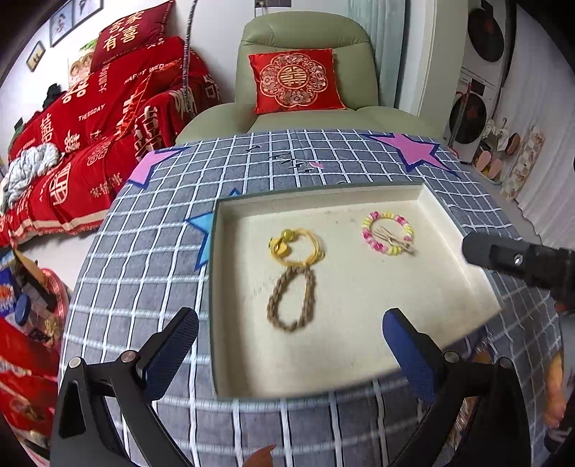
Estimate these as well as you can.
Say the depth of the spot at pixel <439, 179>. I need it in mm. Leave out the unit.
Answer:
346
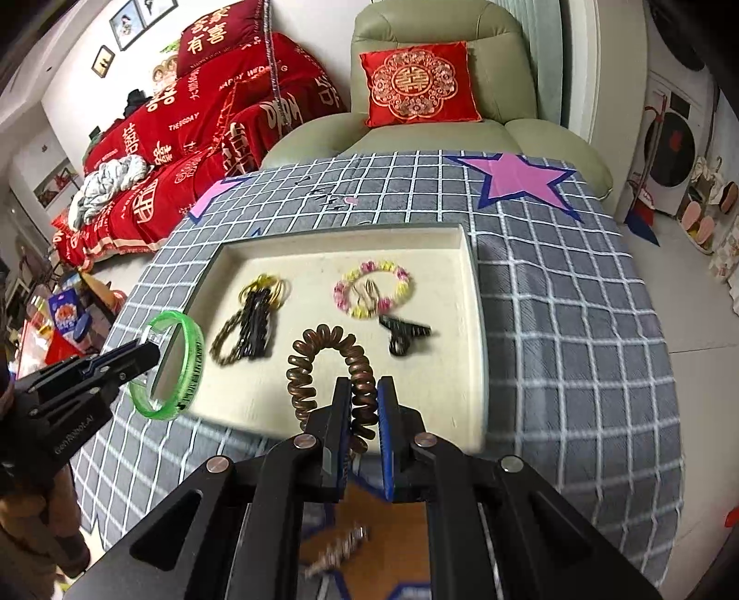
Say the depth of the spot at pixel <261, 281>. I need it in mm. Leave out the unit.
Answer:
296
